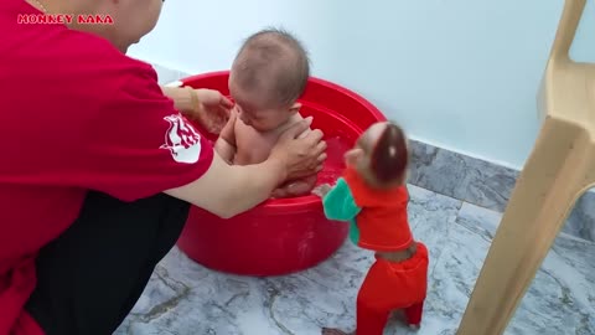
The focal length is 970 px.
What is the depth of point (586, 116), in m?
1.42
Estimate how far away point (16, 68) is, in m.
1.28
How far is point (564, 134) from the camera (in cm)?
140.4
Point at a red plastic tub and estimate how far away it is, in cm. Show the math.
Pixel: (284, 217)
Opposite edges: (232, 272), (351, 93)
Size in the image = √((351 - 232)² + (272 - 93)²) = 215 px
True size ≈ 40.0 cm
Distance from the camera = focal length · true size / size in the image = 970 · 40.0 / 215 = 180.5 cm
